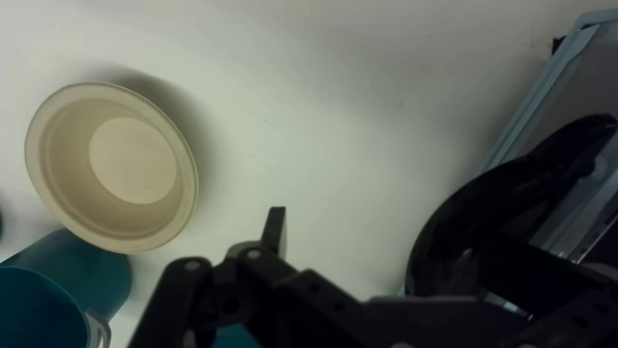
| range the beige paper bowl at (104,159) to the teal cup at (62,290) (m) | 0.176 |
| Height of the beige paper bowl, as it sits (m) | 0.042 |
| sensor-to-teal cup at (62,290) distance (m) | 0.403 |
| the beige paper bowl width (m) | 0.155 |
